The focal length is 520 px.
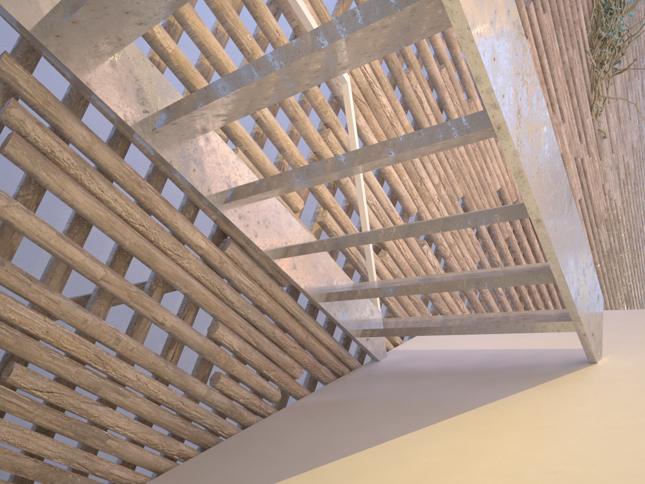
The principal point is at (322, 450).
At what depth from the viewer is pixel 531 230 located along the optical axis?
2.21m

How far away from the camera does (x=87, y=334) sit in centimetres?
80

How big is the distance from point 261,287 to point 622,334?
0.82 metres

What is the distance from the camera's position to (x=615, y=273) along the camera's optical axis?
3630mm

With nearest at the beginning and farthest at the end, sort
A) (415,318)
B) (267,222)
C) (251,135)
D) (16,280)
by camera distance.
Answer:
(16,280) < (267,222) < (251,135) < (415,318)

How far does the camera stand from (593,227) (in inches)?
118

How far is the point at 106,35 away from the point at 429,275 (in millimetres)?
666

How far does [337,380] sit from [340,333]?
8.23 ft

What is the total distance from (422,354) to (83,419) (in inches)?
72.9

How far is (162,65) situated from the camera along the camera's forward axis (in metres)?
0.90

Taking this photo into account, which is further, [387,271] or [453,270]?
[453,270]

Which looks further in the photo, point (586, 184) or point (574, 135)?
point (586, 184)

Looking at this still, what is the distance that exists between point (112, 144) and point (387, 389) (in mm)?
667

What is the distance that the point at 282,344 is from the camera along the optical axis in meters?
1.12

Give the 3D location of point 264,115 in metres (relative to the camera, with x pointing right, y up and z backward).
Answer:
(-0.11, 0.65, -1.01)

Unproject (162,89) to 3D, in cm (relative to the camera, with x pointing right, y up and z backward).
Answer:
(-25, 56, -81)

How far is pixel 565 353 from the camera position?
1128 millimetres

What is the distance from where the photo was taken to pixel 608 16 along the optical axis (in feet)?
8.46

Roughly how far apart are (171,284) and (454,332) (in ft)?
1.91

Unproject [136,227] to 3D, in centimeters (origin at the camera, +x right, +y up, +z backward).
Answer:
(-30, 36, -84)

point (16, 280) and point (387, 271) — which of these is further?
point (387, 271)

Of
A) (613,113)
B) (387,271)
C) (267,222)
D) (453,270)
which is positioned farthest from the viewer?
(613,113)

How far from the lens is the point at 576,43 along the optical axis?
94.2 inches
